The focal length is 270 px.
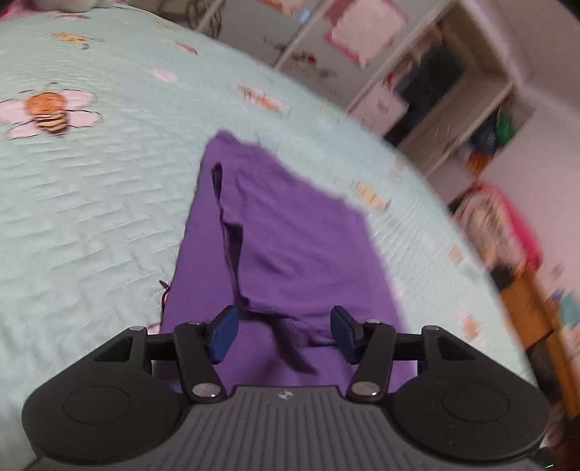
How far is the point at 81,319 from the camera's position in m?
0.110

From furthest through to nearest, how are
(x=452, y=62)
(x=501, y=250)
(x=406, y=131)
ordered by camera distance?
(x=406, y=131)
(x=452, y=62)
(x=501, y=250)

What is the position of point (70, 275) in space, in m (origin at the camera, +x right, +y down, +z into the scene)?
(-0.125, 0.017, 0.119)

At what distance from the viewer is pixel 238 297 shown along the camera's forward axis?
0.601 ft

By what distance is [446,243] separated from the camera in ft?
2.655

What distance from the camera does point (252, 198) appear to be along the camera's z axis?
0.867ft

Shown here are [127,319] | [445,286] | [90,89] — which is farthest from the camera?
[445,286]

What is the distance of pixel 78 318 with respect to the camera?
0.358 ft

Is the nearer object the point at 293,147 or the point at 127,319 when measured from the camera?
the point at 127,319

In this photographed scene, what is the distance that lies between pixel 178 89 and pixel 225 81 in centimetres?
20.6

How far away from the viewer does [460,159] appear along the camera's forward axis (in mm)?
2337

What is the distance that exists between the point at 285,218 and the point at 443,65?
381.7 cm

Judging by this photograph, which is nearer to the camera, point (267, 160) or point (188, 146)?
point (188, 146)

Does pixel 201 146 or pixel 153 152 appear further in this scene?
pixel 201 146

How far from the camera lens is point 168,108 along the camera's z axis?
30.4cm

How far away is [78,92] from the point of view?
0.683ft

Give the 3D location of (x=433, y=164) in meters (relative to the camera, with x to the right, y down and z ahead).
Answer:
(1.479, -0.813, 2.316)

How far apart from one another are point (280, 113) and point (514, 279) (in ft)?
5.181

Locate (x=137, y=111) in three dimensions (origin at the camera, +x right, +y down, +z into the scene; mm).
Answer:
(-177, -161, 257)

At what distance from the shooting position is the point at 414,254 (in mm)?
508

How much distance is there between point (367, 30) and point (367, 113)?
74.8 centimetres

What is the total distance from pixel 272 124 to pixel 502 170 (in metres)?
2.557

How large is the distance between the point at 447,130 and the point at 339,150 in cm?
247.5
